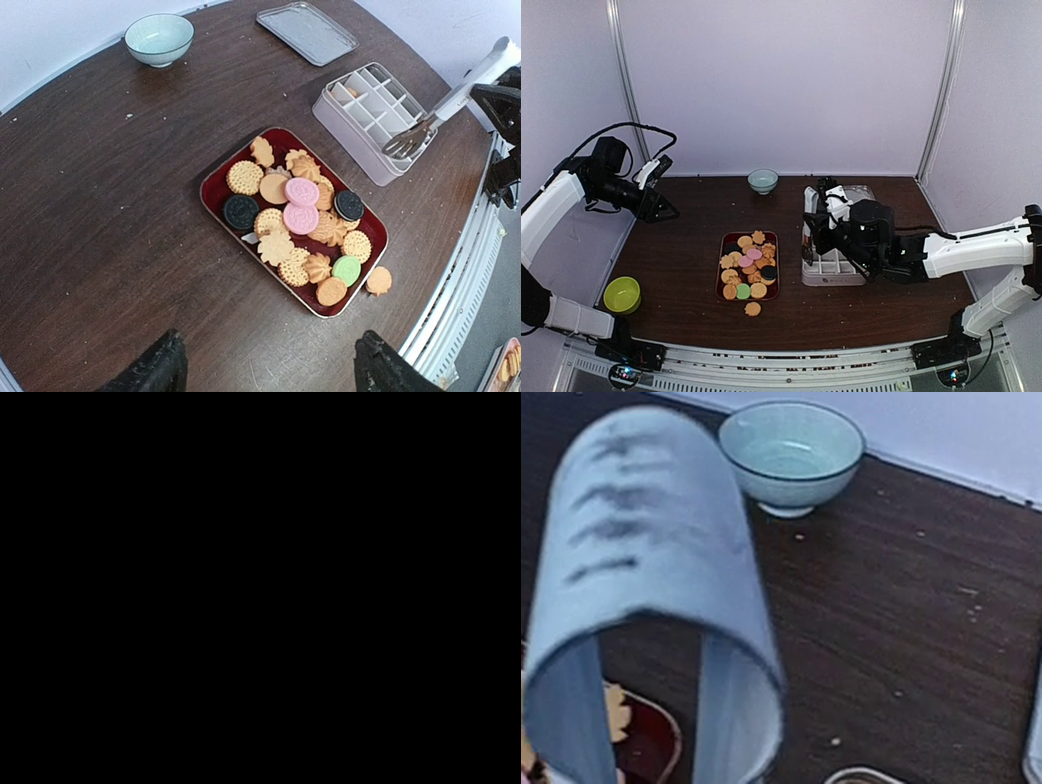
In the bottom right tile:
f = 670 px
Does the pale bowl at pixel [793, 454] lie farther from the camera than the spot at pixel [842, 680]? (Y/N) Answer: Y
Depth estimate for the spot at pixel [730, 432], please. Round it. Answer: approx. 0.51 meters
What's the distance to the spot at pixel [779, 560] from the camera position? Round it. Answer: approx. 0.49 meters
